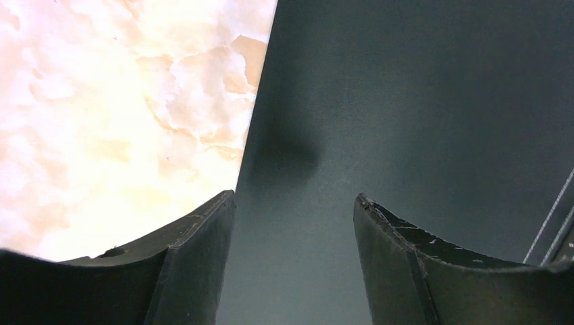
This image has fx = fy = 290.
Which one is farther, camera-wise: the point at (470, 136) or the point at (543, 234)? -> the point at (543, 234)
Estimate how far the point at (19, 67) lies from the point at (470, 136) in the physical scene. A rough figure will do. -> 258 mm
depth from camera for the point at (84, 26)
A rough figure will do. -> 141 mm
